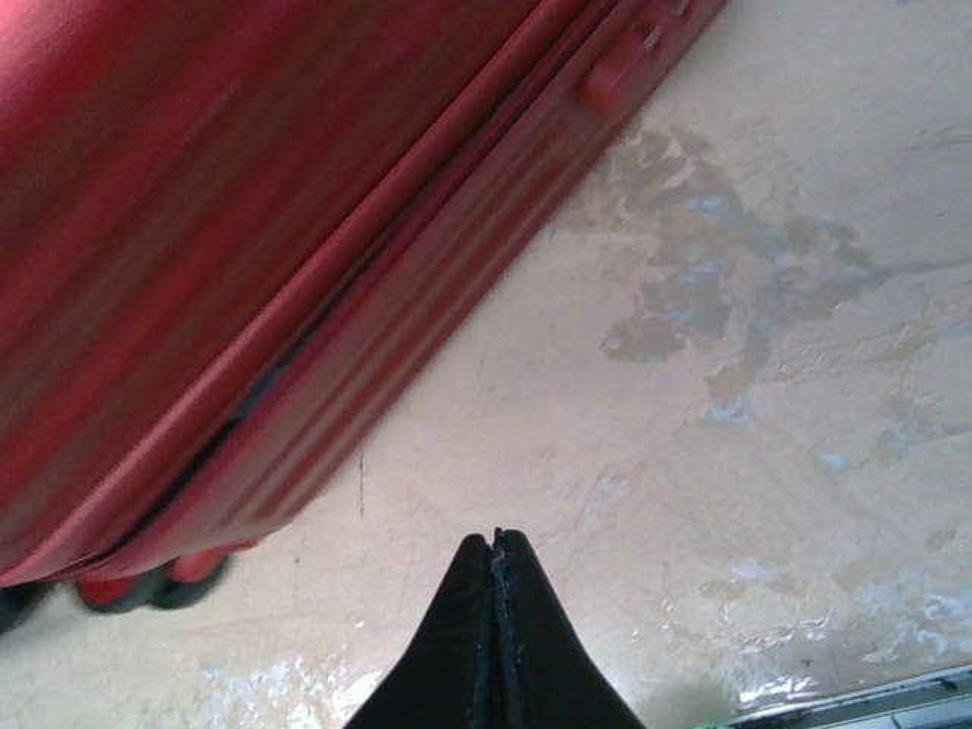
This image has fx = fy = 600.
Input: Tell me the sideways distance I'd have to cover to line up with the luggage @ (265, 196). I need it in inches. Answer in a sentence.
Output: The left-right offset of the luggage @ (265, 196) with respect to the end effector is 2.2 in left.
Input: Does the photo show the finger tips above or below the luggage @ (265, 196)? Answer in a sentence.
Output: The finger tips appear below the luggage @ (265, 196) in the photo.
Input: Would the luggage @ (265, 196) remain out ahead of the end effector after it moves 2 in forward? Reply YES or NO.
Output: YES
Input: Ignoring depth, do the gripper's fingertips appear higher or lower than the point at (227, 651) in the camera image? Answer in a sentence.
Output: The gripper's fingertips are higher in the camera image.
